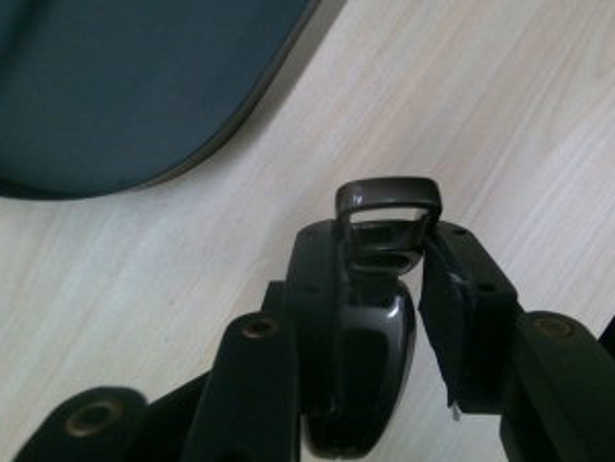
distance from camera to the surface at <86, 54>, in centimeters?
16.8
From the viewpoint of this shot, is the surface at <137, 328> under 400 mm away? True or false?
True
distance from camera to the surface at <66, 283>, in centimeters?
17.7
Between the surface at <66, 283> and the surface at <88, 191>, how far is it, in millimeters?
37
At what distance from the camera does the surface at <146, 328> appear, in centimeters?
18.1
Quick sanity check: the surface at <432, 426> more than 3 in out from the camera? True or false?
True
